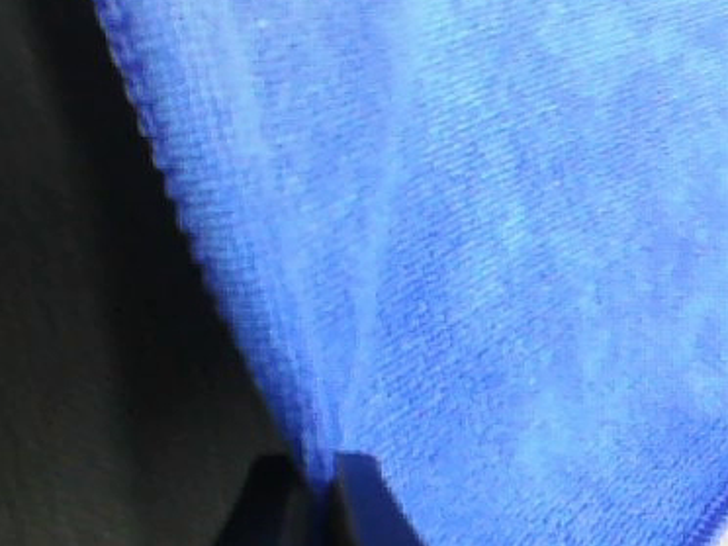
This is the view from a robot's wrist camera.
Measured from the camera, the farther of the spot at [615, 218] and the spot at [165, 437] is the spot at [615, 218].
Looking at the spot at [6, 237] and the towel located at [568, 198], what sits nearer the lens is the spot at [6, 237].
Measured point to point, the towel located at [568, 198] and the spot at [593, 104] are 2 cm apart.
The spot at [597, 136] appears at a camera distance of 21 cm.
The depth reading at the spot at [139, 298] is 17 cm.
